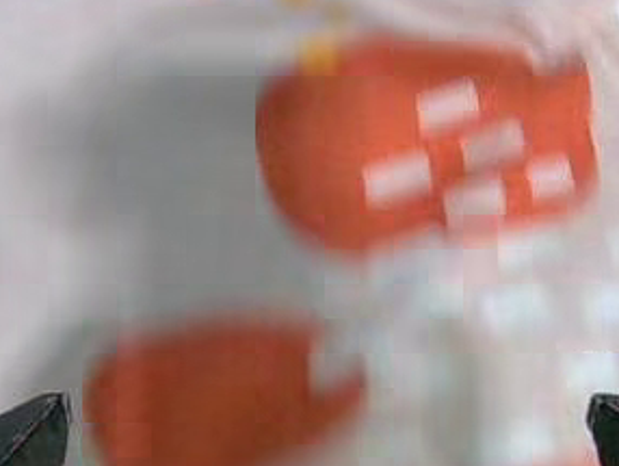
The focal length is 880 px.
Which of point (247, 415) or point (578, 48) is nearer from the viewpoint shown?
point (247, 415)

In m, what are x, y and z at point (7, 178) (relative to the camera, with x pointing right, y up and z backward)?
(-0.061, 0.011, -0.175)

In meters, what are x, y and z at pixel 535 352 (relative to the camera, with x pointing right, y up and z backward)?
(0.043, -0.023, -0.168)

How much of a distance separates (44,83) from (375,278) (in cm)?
8.2

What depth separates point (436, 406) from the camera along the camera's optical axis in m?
0.160

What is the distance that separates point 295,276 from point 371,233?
0.018 meters

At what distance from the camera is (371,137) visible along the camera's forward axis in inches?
7.35

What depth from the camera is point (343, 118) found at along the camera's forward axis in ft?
0.618

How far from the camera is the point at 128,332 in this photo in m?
0.160

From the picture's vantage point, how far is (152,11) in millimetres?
200

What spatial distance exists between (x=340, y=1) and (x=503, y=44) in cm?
3.9

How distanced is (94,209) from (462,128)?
0.259 ft

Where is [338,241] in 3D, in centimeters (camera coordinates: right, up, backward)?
(0.6, -0.2, -17.3)

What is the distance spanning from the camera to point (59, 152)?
178mm

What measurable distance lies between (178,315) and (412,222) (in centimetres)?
5.0

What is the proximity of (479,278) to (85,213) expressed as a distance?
0.078 meters

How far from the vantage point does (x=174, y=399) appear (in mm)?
155

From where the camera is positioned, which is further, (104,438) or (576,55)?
(576,55)

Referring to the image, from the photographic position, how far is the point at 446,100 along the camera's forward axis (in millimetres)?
194

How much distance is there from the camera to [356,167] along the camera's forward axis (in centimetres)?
18.2
